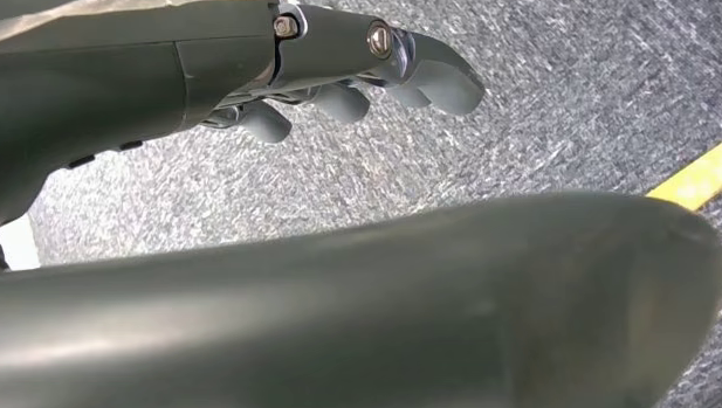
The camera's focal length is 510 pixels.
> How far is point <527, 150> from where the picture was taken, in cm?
about 64.4 centimeters
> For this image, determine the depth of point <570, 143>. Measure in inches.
about 24.1 inches
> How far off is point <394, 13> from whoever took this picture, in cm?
about 77.6 centimeters
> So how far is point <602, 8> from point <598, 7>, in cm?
about 0.4 centimeters
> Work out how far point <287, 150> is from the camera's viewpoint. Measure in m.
about 0.942 meters
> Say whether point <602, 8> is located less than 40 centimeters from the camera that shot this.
nope
